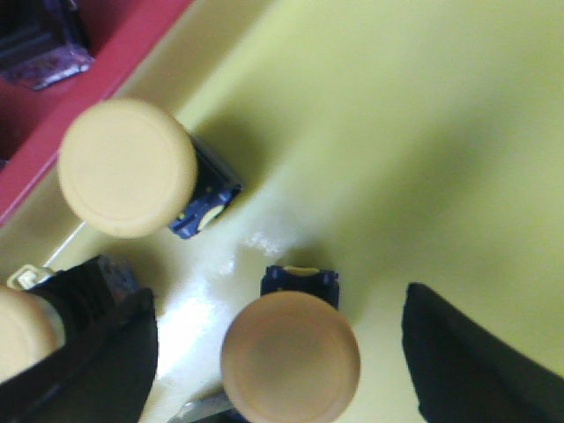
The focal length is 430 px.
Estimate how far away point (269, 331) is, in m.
0.116
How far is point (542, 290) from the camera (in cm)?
18.3
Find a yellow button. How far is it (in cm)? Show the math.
Location: (128, 167)
Edges: (64, 136), (188, 199)
Size in pixels = sqrt((188 - 64)^2 + (199 - 136)^2) = 139 px
Physical size: about 3.9 cm
Distance = focal length * physical size / size in pixels = 430 * 3.9 / 139 = 12.1 cm
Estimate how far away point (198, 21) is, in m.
0.173
